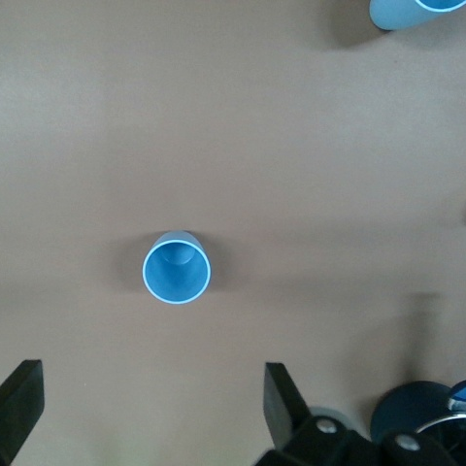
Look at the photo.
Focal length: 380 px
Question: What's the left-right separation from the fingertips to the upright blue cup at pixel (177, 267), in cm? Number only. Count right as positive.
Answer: 0.7

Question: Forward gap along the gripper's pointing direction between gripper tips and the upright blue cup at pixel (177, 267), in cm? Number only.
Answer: 36.5

